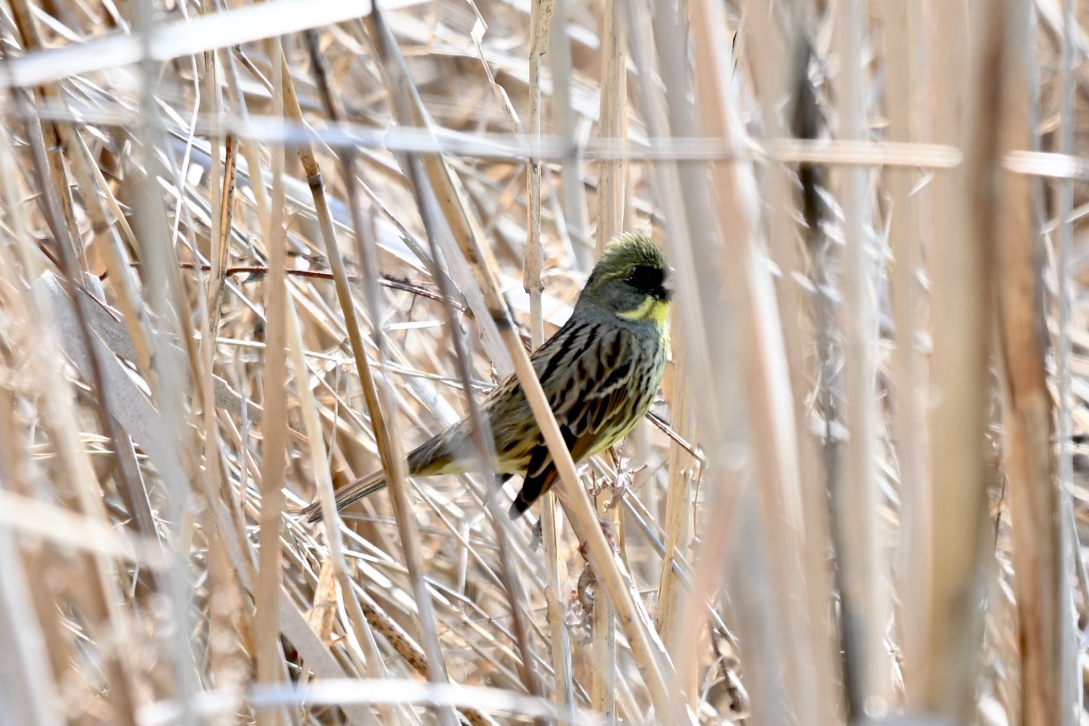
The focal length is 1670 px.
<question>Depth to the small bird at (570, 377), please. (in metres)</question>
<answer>0.554 m</answer>
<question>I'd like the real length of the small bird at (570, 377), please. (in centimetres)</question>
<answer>14.0 cm</answer>
